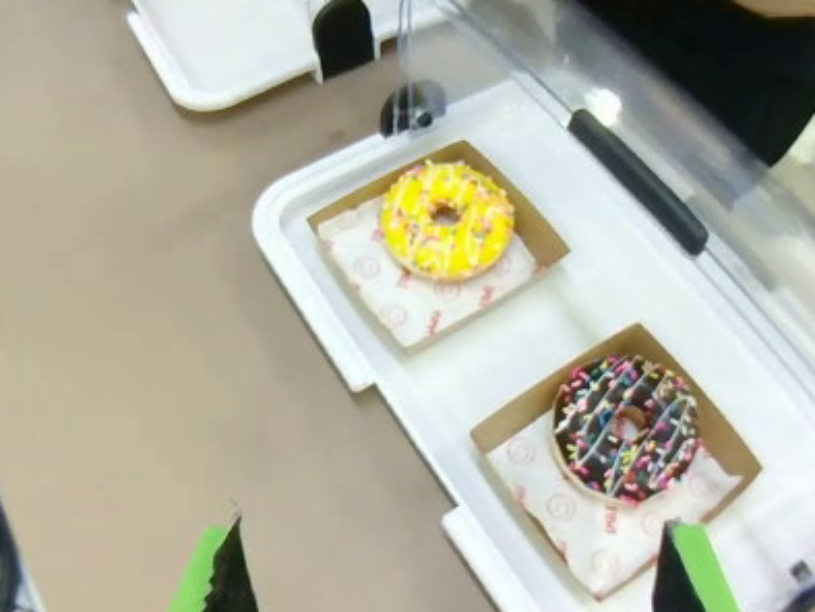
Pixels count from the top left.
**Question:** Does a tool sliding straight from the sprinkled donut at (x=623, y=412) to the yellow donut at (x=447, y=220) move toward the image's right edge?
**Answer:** No

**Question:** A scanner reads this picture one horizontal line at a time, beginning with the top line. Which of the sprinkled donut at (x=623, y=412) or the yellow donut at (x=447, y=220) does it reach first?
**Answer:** The yellow donut

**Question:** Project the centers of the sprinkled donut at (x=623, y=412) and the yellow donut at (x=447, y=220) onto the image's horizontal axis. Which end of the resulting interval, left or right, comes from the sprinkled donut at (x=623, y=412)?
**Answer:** Right

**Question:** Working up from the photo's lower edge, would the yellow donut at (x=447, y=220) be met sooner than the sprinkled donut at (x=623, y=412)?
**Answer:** No

